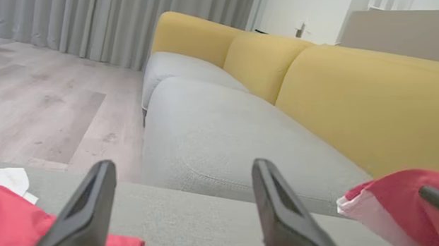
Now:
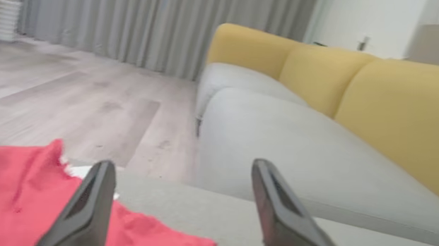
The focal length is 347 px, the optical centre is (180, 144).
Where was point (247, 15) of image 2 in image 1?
[190, 3]
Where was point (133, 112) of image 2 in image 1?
[75, 105]
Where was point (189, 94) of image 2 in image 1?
[135, 84]
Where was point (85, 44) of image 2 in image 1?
[22, 35]
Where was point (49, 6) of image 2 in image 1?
out of view
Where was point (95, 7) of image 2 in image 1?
out of view
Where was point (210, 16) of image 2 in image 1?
[153, 4]
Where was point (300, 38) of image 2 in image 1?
[242, 26]
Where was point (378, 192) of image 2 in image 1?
[313, 174]
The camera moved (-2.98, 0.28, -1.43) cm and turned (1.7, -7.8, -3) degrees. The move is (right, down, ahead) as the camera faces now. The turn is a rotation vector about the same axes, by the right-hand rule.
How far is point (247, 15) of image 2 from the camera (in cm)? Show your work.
In image 1: (190, 3)
Lens distortion: small
With the camera's turn undone = (190, 3) rotated by (-1.7, 7.8, 3) degrees = (245, 15)
Parallax in x = 245 - 247 = -2 px, too small to triangulate
Depth by eye: about 348.2 cm
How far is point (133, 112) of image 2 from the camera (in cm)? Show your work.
In image 1: (75, 105)
Lens distortion: small
With the camera's turn undone = (75, 105) rotated by (-1.7, 7.8, 3) degrees = (127, 112)
Parallax in x = 127 - 133 = -6 px, too small to triangulate
Depth by eye: about 202.8 cm
